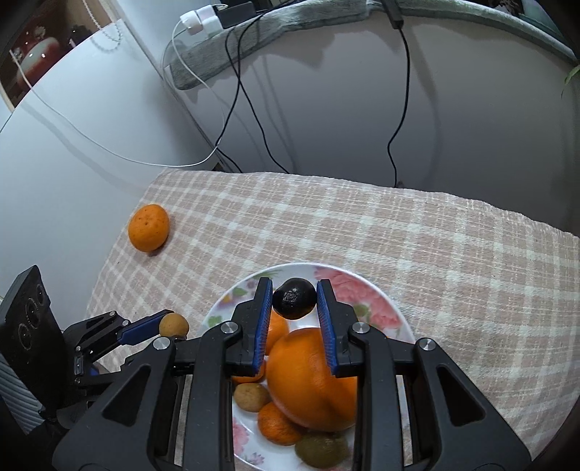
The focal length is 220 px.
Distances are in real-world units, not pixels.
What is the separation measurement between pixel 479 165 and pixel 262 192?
352 mm

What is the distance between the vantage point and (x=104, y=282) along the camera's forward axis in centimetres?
31.1

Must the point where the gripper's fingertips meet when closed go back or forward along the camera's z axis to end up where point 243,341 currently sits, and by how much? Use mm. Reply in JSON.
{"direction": "back", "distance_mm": 55}

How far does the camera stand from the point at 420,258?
17.2 cm

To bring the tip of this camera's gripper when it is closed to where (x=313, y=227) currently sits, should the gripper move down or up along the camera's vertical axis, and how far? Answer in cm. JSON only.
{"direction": "up", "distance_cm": 3.8}

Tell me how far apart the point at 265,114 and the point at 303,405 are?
0.444 meters

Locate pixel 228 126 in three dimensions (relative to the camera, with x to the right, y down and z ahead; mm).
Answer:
(-148, -237, 464)

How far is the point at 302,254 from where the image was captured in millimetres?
216

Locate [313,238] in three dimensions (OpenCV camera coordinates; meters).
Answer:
(0.022, 0.009, 0.221)

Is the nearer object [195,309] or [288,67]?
[195,309]

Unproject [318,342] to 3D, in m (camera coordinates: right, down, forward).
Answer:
(0.015, 0.064, 0.113)

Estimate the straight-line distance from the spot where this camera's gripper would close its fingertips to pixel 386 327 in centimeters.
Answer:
7.1

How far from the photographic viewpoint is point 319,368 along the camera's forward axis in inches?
3.92

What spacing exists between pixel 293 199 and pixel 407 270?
0.146m

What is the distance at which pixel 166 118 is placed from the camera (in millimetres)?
422

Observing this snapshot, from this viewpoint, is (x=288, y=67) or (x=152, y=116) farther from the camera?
(x=152, y=116)

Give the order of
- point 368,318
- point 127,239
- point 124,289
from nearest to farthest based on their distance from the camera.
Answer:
point 368,318
point 124,289
point 127,239

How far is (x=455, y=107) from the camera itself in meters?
0.213

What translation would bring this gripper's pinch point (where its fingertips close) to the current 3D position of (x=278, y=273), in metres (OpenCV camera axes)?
(-0.012, -0.001, 0.048)

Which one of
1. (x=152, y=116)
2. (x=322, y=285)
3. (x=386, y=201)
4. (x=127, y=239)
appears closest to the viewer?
(x=322, y=285)

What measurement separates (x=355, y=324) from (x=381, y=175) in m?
0.383

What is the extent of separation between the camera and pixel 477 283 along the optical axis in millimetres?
139

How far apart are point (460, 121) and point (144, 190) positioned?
616 mm

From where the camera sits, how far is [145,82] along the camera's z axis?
0.337 meters

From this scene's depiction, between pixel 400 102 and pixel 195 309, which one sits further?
pixel 400 102

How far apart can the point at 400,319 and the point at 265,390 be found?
114mm

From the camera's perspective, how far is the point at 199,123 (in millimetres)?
494
